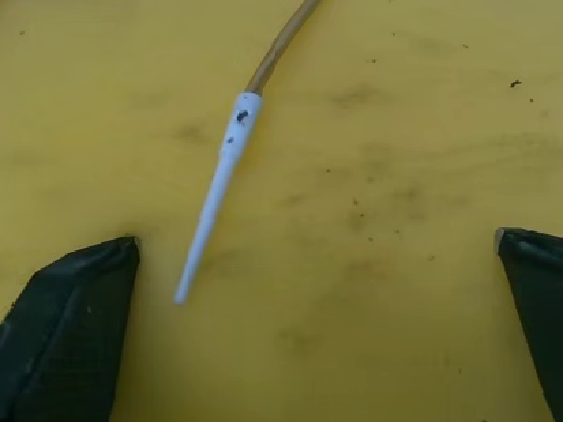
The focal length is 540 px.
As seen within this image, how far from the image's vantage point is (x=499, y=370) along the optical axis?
0.10m

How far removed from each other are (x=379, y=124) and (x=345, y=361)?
5.1 cm

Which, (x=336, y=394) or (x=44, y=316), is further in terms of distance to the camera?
(x=336, y=394)

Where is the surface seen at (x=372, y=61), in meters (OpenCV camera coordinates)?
(0.021, -0.034, 0.122)

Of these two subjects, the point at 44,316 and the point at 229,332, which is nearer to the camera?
the point at 44,316

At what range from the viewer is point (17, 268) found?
0.10 metres

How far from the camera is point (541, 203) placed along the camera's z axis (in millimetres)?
112

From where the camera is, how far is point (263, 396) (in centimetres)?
9.1

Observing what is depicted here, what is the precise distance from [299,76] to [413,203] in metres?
0.04

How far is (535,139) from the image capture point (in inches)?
4.67

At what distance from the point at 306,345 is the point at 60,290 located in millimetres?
43

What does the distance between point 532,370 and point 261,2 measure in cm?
9.8

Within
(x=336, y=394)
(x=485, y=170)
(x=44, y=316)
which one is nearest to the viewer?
(x=44, y=316)

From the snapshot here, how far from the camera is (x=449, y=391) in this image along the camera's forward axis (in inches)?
3.71

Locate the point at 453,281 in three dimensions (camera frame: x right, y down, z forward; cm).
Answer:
(3.3, 1.4, 10.3)

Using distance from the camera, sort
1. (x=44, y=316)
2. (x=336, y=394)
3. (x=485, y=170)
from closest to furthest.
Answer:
(x=44, y=316), (x=336, y=394), (x=485, y=170)

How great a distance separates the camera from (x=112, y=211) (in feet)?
0.33

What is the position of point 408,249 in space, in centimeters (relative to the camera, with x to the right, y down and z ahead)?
(2.5, 0.8, 10.5)

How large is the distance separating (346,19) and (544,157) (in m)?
0.06

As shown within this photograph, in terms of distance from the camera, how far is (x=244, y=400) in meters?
0.09

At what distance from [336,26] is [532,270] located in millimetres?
70

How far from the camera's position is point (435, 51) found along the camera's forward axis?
0.13 m

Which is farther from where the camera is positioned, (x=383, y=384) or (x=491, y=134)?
(x=491, y=134)
